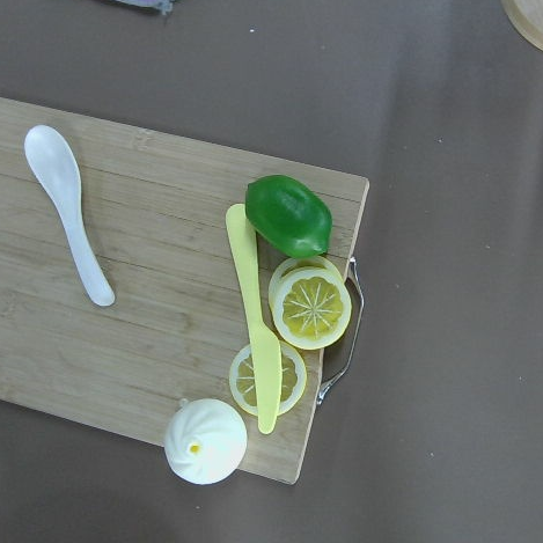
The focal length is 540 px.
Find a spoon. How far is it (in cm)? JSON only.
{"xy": [52, 161], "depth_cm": 41.9}
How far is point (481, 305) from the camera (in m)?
0.41
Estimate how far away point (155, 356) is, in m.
0.41
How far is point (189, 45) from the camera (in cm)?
44.9
